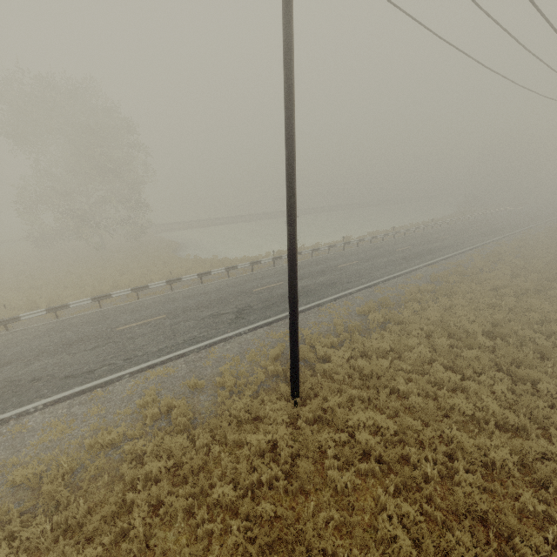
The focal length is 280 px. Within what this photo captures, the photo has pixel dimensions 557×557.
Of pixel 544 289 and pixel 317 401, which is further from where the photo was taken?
pixel 544 289

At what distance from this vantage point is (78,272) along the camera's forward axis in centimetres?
2230

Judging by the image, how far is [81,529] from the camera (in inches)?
208

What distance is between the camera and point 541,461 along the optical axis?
668cm

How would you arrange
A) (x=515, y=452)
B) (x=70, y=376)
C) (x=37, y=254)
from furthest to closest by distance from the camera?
(x=37, y=254) → (x=70, y=376) → (x=515, y=452)

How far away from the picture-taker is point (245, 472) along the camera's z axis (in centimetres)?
626

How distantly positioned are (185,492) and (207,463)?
896 mm

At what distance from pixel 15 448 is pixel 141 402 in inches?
123

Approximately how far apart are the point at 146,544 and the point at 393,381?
297 inches

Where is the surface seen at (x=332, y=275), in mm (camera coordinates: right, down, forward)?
(3738, -209, 19141)

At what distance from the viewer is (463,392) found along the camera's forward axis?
892 cm

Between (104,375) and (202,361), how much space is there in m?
3.41

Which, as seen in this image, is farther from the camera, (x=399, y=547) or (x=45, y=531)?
(x=45, y=531)

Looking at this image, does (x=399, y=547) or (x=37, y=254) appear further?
(x=37, y=254)

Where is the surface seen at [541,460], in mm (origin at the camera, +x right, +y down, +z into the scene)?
(6322, 4378, 6688)

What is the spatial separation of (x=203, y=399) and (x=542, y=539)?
8162 mm

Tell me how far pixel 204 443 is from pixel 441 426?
6.27 metres

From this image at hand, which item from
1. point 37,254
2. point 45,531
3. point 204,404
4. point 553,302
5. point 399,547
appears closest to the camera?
point 399,547

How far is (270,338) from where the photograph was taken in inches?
479
